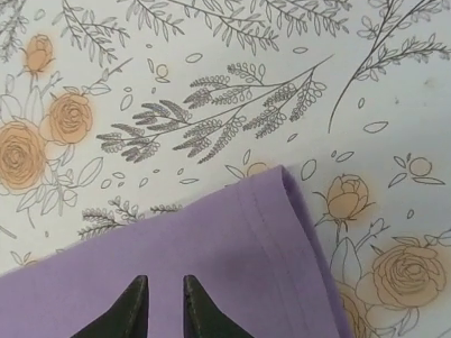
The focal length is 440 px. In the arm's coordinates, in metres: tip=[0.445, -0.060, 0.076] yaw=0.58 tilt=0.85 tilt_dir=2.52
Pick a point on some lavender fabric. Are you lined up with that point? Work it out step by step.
Lavender fabric: at (244, 239)
Where the gripper would land if lowered vertically: (217, 258)
Offset right in the image ~ 0.012 m
Offset up in the image ~ 0.009 m
Image right, in the arm's axes = (cos(yaw), sin(yaw)) = (cos(0.58), sin(0.58)) = (0.836, 0.548)
Image up, in the arm's axes = (-sin(yaw), cos(yaw)) = (-0.548, 0.836)
Move = offset right * image right + offset up * image up = 0.012 * (0.836, 0.548) + 0.009 * (-0.548, 0.836) = (0.005, 0.014) m
Target = tip + move = (0.445, -0.060) + (0.005, 0.014) = (0.450, -0.046) m
Length of the move = sqrt(0.005**2 + 0.014**2) = 0.015 m
Lined up (within 0.02 m)? 0.015 < 0.02, so yes
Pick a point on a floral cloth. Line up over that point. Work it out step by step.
Floral cloth: at (12, 106)
Where the gripper would land if lowered vertically: (217, 258)
Offset right in the image ~ -0.120 m
Offset up in the image ~ 0.078 m
Image right, in the arm's axes = (cos(yaw), sin(yaw)) = (cos(0.58), sin(0.58)) = (0.836, 0.548)
Image up, in the arm's axes = (-sin(yaw), cos(yaw)) = (-0.548, 0.836)
Move = offset right * image right + offset up * image up = -0.120 * (0.836, 0.548) + 0.078 * (-0.548, 0.836) = (-0.143, -0.001) m
Target = tip + move = (0.445, -0.060) + (-0.143, -0.001) = (0.302, -0.061) m
Length of the move = sqrt((-0.143)**2 + (-0.001)**2) = 0.143 m
Lined up before the move (within 0.02 m)? 0.143 >= 0.02, so no
